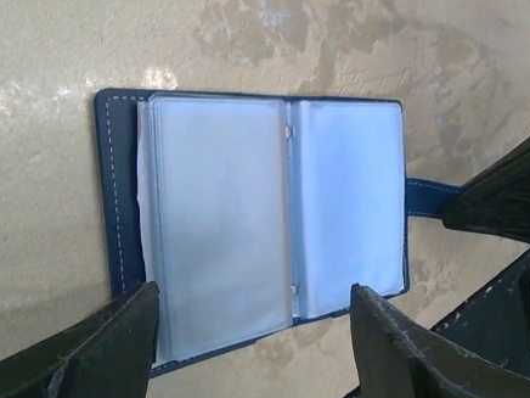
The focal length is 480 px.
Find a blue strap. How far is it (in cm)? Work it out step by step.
Pixel: (426, 197)
Edge pixels: (430, 216), (435, 181)
Size in pixels = √((435 − 430)² + (216 − 181)²) = 35 px
Real size ≈ 2.0 cm
Distance = focal length × real size ÷ size in pixels = 480 × 2.0 ÷ 35 = 27.4 cm
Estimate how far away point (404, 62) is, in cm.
25.9
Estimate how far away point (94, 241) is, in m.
0.160
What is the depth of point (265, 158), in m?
0.190
